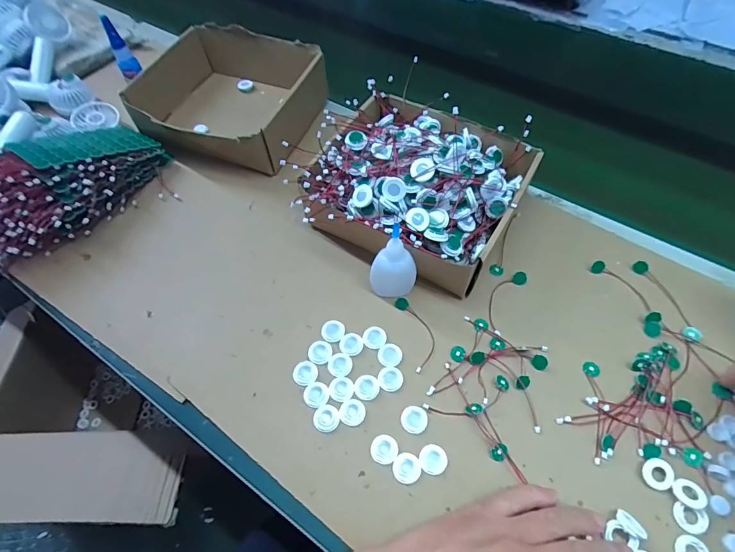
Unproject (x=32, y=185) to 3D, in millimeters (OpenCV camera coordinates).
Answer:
(-355, -96, 438)

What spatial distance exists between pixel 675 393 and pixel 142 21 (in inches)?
38.52

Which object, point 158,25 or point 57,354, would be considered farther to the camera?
point 57,354

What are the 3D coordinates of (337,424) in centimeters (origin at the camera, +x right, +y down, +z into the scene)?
(-2.6, 13.1, 36.6)

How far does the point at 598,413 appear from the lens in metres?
0.364

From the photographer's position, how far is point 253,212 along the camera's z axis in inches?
19.75

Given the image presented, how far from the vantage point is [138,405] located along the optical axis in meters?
1.090

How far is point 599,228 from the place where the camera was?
0.470 meters

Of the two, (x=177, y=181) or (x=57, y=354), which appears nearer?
(x=177, y=181)

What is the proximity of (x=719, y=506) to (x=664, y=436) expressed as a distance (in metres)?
0.056

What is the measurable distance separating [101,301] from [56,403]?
964 mm

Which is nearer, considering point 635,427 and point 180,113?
point 635,427

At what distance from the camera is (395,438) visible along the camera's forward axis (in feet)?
1.170

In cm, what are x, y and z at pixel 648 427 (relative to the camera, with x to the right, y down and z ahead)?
(24.1, 13.0, 35.4)

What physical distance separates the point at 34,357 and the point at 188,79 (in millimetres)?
786

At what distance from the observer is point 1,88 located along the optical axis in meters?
0.538

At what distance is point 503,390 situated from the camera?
0.374 m

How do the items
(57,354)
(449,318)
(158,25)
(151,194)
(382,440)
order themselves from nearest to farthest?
(382,440), (449,318), (151,194), (158,25), (57,354)

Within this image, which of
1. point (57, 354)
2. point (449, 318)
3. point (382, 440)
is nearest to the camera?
point (382, 440)

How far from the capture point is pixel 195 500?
0.951m

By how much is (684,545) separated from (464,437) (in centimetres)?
17.3

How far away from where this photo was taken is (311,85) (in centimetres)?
54.9

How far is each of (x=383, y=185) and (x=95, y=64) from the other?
0.604 meters
